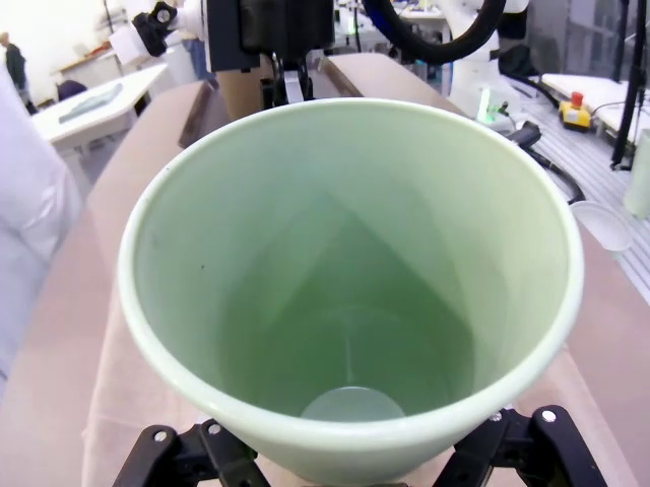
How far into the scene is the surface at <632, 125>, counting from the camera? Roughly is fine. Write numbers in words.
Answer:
Seventy centimetres
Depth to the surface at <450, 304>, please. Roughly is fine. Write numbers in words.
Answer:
Thirteen centimetres
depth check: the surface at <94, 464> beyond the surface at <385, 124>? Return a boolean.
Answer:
True
